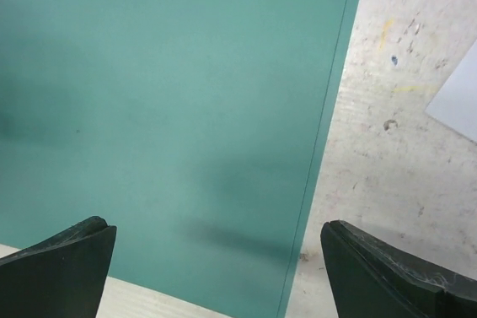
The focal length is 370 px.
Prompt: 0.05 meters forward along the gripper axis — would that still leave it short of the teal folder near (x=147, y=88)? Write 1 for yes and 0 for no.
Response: 1

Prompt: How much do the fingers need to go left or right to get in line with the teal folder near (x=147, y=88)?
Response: Left by 4.2 centimeters.

